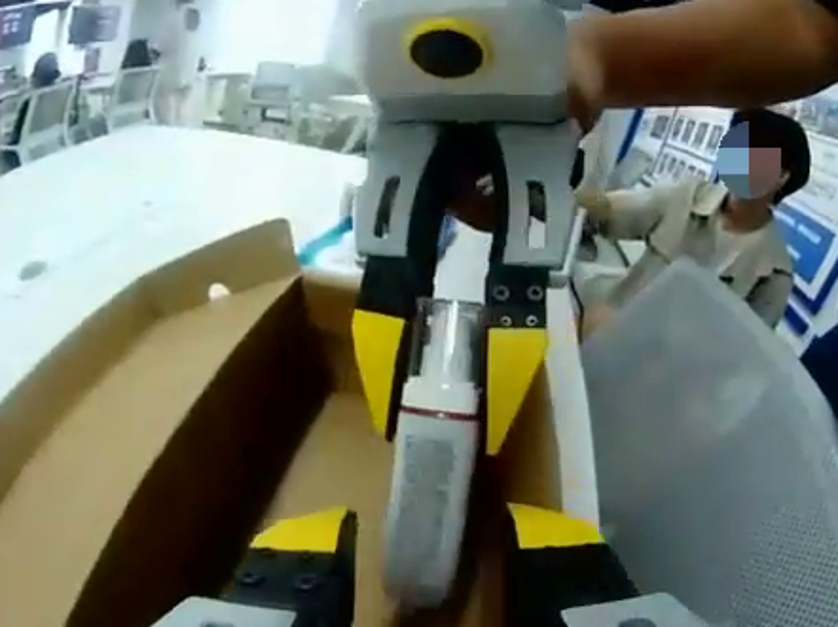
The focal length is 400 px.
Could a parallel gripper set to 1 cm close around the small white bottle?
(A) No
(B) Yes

(A) No

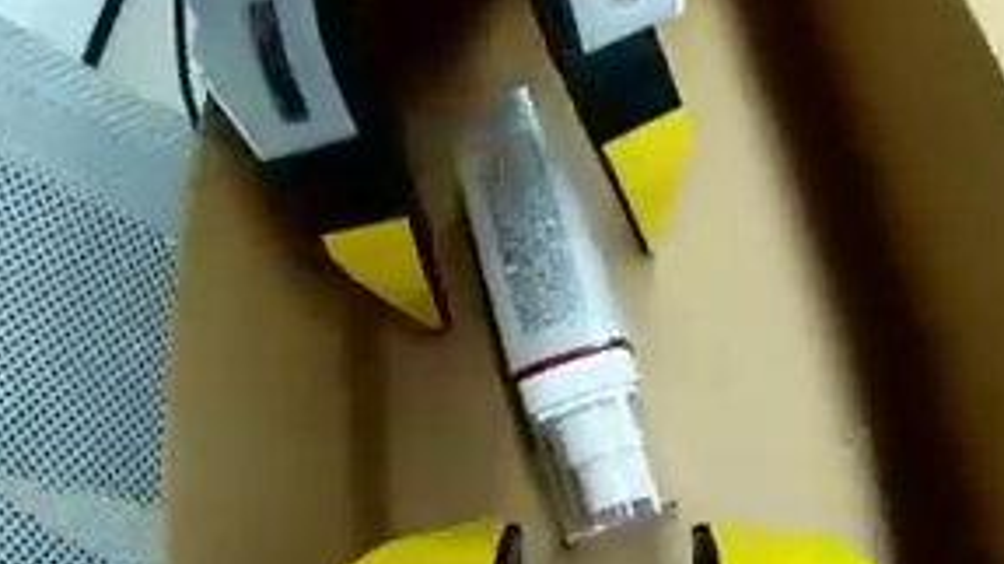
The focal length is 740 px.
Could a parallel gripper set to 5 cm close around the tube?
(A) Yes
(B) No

(A) Yes

